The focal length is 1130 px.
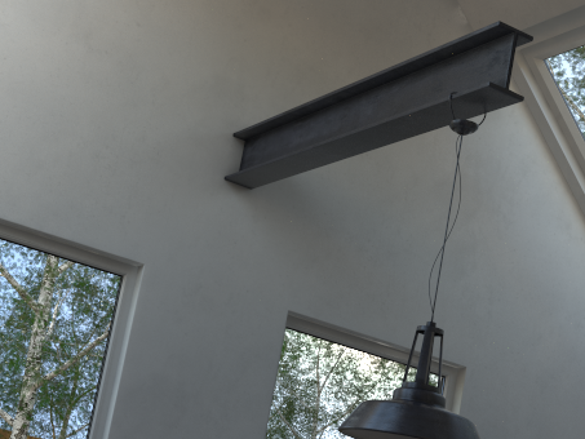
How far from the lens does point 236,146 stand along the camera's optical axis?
482 centimetres

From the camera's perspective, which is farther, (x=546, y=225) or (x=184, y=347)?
(x=546, y=225)

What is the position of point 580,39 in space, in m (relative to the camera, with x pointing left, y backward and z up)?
(-1.28, -5.42, 0.80)

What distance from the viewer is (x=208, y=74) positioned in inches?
189

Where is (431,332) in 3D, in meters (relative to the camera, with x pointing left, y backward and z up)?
(-0.40, -3.40, -0.33)

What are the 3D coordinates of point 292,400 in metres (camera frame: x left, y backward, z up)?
(0.01, -4.88, -0.78)

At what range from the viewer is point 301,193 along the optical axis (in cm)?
497

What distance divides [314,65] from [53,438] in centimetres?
201

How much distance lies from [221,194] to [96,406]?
1.04 metres

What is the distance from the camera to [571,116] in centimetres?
571

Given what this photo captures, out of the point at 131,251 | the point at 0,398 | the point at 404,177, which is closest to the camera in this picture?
the point at 0,398

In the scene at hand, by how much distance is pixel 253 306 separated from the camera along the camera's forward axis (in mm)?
4756

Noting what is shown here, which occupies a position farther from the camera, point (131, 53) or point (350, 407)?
point (350, 407)

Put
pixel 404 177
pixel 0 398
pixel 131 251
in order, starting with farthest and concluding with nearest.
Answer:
1. pixel 404 177
2. pixel 131 251
3. pixel 0 398

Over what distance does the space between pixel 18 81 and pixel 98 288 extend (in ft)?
2.86

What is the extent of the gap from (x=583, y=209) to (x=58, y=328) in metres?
2.79

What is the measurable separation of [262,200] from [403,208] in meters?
0.74

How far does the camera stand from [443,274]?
17.5ft

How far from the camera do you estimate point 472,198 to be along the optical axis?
5481 mm

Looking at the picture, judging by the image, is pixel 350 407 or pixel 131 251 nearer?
pixel 131 251

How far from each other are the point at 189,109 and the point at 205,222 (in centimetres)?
48

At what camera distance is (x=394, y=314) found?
5.14 meters

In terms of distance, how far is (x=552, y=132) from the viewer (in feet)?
18.8
